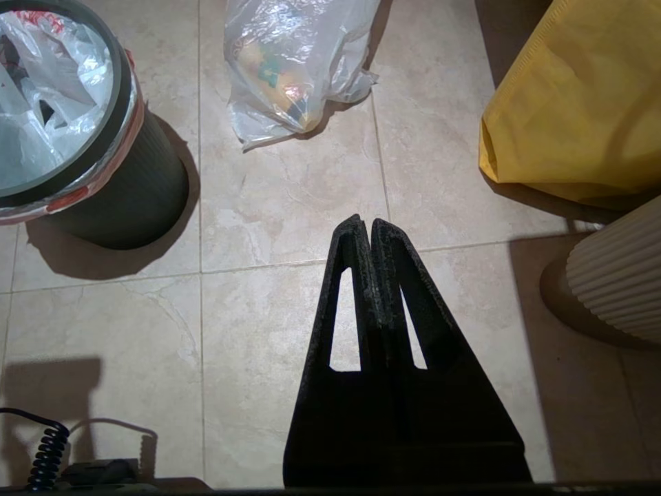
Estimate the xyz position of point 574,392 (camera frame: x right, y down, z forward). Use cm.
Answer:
(34.5, 20.4, 62.2)

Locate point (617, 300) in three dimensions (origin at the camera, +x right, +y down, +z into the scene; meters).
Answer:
(0.330, 0.060, 0.506)

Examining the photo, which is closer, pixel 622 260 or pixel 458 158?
pixel 622 260

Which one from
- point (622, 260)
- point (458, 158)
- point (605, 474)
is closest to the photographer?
point (622, 260)

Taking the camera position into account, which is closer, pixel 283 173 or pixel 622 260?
pixel 622 260

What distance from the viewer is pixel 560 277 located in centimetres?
61.0

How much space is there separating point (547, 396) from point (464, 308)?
0.166m

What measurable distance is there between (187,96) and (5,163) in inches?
12.97

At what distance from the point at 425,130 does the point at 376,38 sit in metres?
0.204

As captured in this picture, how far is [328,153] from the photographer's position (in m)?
0.744

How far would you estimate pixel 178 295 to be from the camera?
2.261 ft

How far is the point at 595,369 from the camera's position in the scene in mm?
630

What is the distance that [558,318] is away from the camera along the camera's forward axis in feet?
2.136

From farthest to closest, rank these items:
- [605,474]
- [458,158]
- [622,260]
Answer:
[458,158]
[605,474]
[622,260]

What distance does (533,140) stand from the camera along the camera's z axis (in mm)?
595

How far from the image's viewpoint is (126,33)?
0.826m

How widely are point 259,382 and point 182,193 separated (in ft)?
1.050

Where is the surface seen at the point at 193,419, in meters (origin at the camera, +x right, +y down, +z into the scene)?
(-0.198, 0.245, 0.637)

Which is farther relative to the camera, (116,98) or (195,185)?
(195,185)

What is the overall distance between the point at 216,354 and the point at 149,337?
10.8 cm

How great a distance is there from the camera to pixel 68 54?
530mm

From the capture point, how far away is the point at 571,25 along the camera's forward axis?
474 millimetres

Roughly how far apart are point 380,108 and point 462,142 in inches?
5.94
